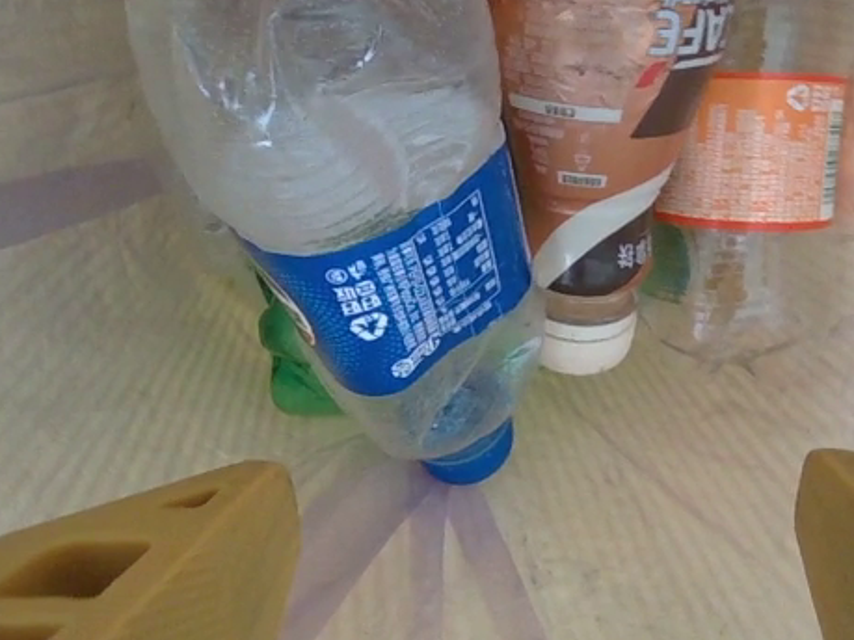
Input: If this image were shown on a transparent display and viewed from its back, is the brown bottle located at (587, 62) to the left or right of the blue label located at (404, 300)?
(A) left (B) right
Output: (A)
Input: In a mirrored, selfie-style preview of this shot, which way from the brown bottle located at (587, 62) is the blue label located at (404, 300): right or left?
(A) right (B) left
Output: (A)
